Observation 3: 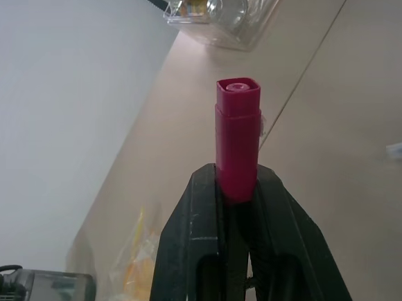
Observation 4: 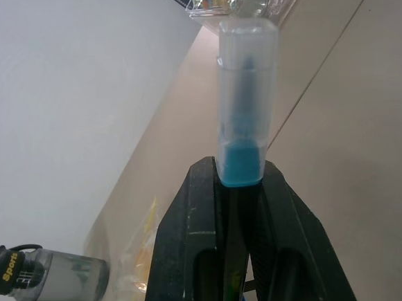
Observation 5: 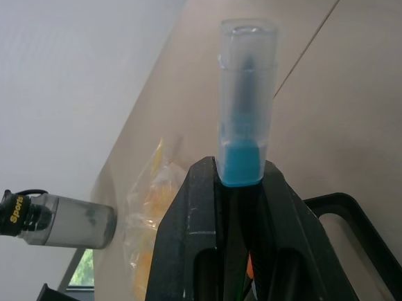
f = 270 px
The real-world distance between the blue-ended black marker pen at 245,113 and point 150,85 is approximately 57.8 centimeters.
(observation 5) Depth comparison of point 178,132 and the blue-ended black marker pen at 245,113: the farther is point 178,132.
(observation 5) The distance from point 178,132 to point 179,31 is 27.6 centimeters.
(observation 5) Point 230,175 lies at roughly 6.8 centimeters from the camera.
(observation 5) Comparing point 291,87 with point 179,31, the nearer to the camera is point 291,87.
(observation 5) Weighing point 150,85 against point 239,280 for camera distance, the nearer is point 239,280.
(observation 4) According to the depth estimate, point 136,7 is 82.0 centimeters from the camera.
